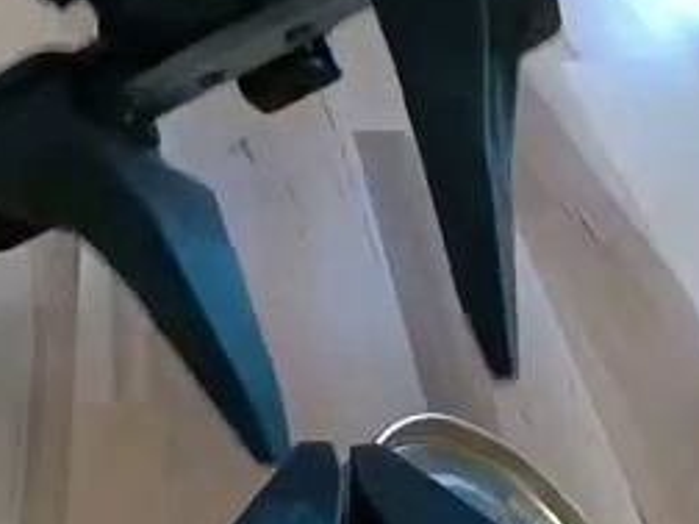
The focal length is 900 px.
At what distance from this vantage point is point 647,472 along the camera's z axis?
0.223 metres

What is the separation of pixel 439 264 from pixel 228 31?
0.374 ft

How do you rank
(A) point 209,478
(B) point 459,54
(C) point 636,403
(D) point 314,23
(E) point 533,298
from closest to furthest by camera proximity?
(B) point 459,54, (D) point 314,23, (A) point 209,478, (C) point 636,403, (E) point 533,298

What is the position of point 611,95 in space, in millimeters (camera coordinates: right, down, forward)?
(97, -61, 350)

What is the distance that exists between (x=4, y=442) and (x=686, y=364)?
0.590ft

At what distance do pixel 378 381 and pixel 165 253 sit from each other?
0.271 ft

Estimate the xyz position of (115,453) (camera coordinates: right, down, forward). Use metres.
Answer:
(-0.055, 0.045, 0.203)

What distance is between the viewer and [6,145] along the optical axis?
0.170 m

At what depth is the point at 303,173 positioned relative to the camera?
11.41 inches

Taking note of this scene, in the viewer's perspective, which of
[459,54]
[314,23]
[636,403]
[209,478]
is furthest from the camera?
[636,403]

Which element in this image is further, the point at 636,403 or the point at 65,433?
the point at 636,403

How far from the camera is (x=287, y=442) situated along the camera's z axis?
6.77 inches

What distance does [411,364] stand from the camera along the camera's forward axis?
0.780 ft

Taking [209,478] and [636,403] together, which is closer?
[209,478]

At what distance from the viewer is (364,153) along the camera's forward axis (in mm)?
303

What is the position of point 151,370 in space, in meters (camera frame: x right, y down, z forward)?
(-0.050, 0.027, 0.223)

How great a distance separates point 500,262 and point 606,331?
0.112m

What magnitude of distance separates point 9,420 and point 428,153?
0.390 feet

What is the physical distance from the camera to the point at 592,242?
0.285 m

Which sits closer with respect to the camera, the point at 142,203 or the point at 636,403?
the point at 142,203

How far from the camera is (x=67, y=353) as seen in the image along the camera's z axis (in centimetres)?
22.3

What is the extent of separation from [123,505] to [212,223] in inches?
2.60

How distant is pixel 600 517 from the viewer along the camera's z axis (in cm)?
21.1
